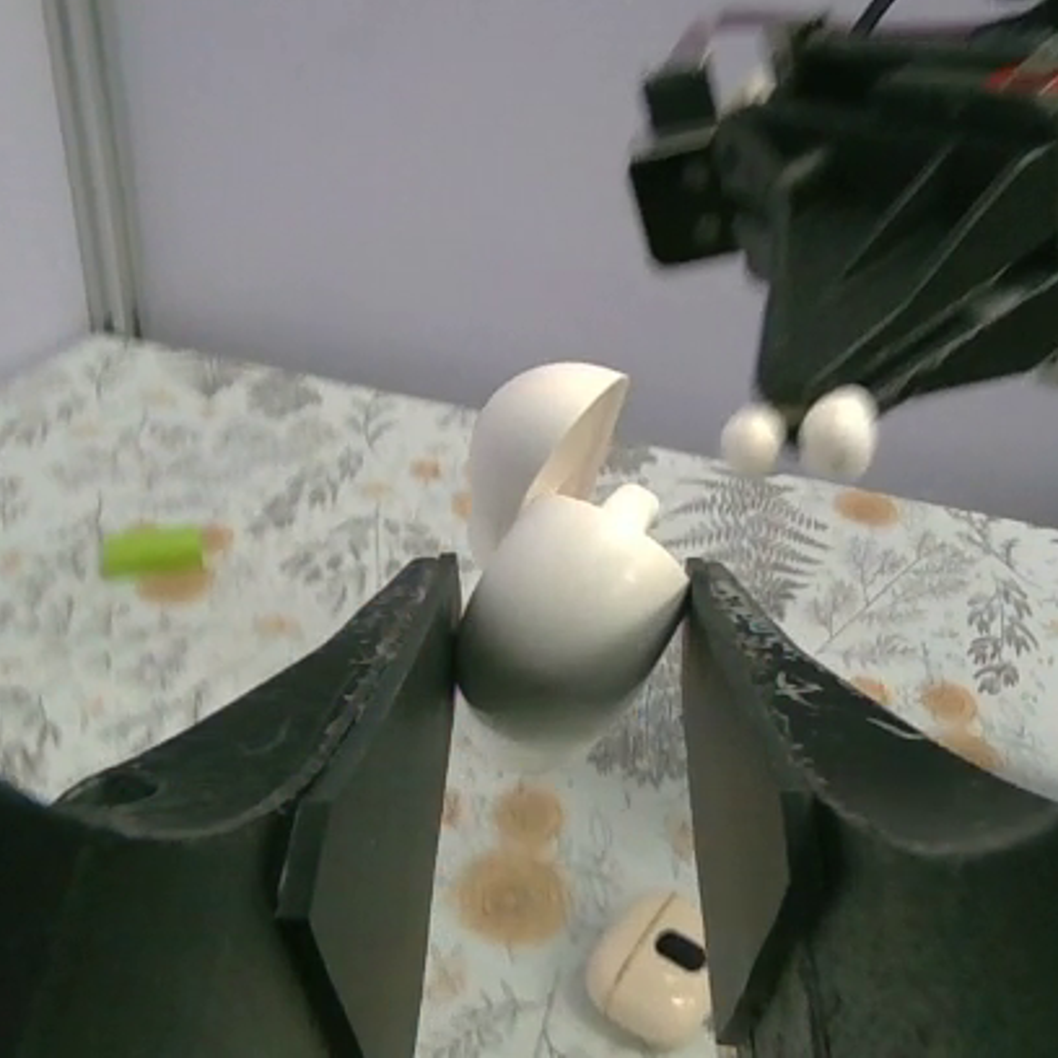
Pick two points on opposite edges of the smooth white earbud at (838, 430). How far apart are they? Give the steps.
True span ≈ 1.6 cm
Opposite edges: (838, 390), (838, 478)
Apparent span = 478 - 390 = 88 px
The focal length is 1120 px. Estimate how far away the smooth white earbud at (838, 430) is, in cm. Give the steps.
Distance = focal length · true span / apparent span = 1120 · 1.6 / 88 = 20.4 cm
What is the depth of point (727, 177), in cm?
30.8
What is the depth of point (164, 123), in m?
0.784
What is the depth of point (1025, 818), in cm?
6.6
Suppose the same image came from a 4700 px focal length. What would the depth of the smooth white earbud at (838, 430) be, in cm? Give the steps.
Distance = focal length · true span / apparent span = 4700 · 1.6 / 88 = 85.5 cm
